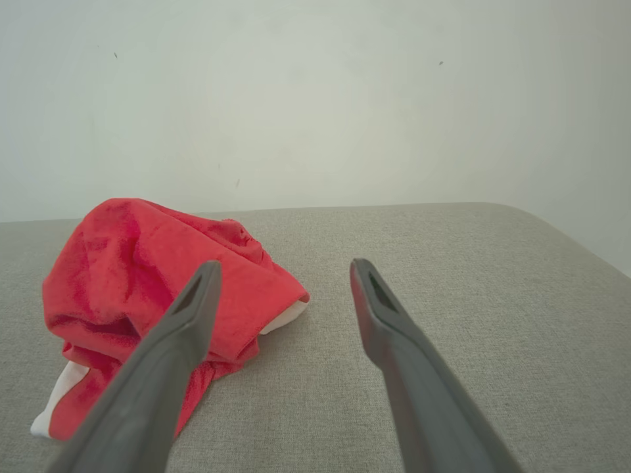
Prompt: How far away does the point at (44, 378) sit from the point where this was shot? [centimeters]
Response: About 22.1 centimetres

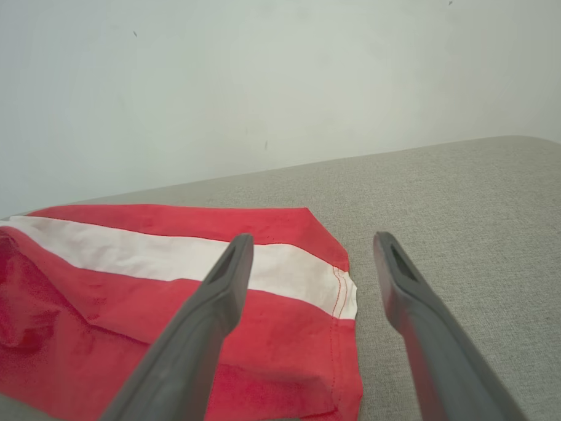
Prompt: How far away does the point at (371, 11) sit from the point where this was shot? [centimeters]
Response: About 52.5 centimetres

